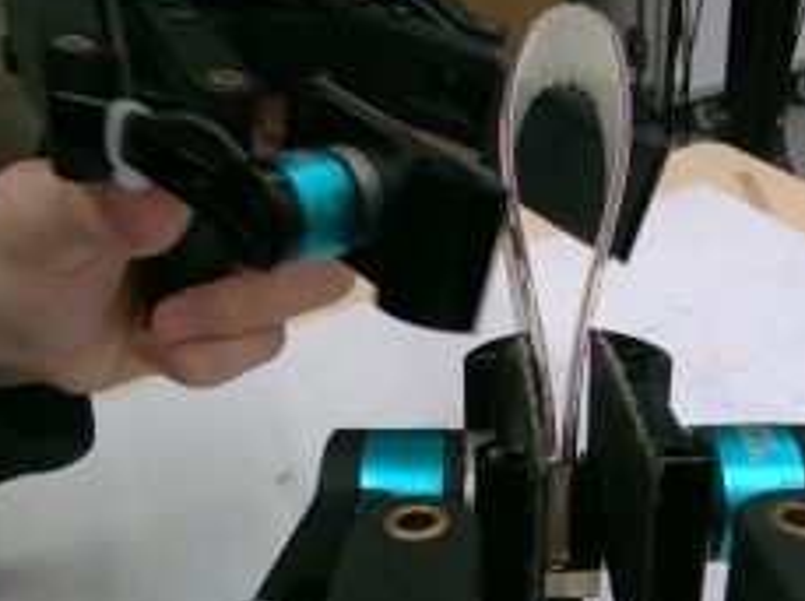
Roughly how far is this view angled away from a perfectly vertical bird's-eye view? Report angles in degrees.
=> Roughly 58°
